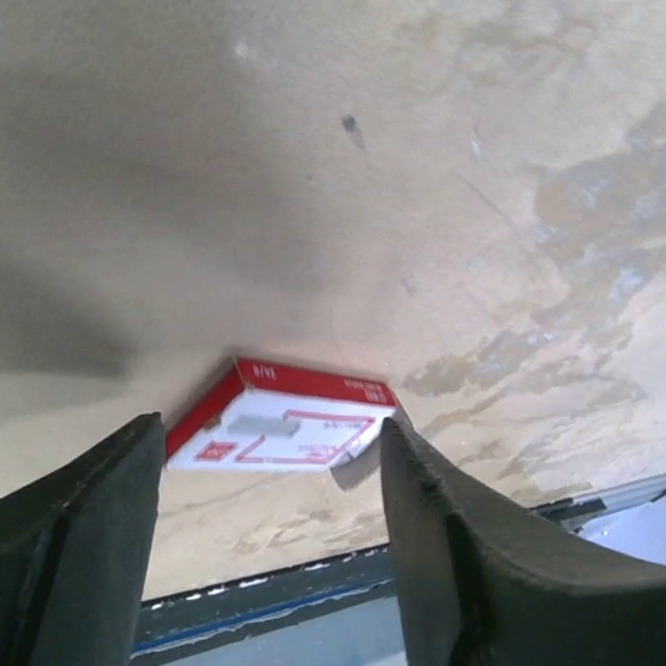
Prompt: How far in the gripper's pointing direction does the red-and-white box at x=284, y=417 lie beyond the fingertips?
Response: 0.7 inches.

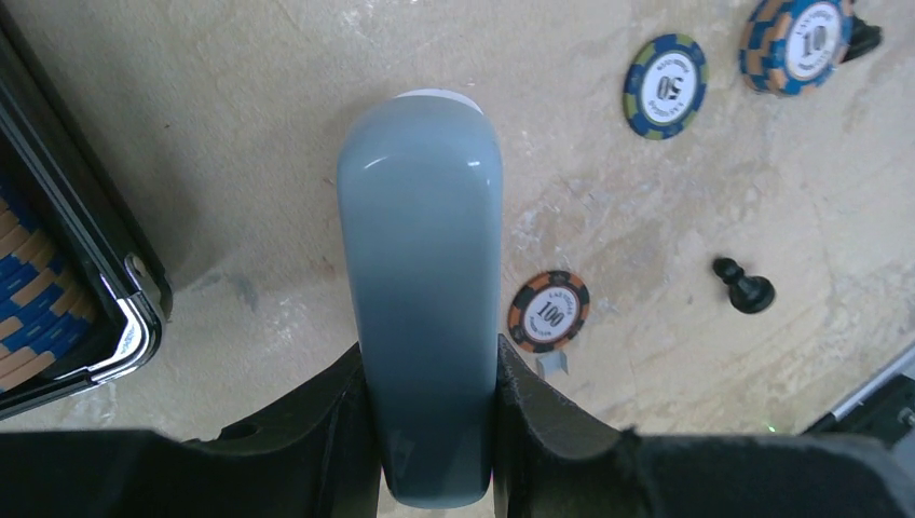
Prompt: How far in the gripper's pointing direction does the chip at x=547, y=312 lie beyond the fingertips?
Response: 1.5 inches.

